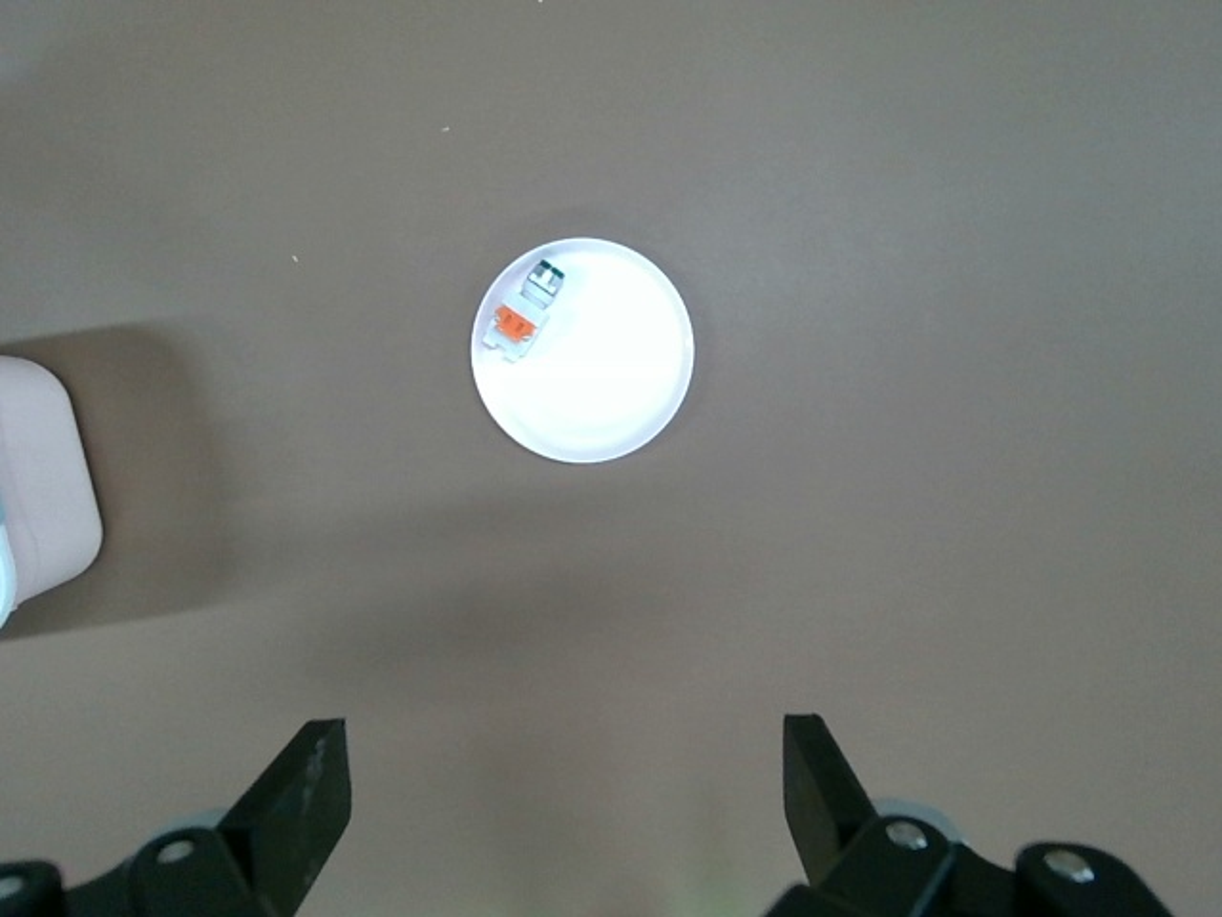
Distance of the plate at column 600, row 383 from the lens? 0.626 metres
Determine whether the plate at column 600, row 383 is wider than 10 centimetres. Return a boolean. True
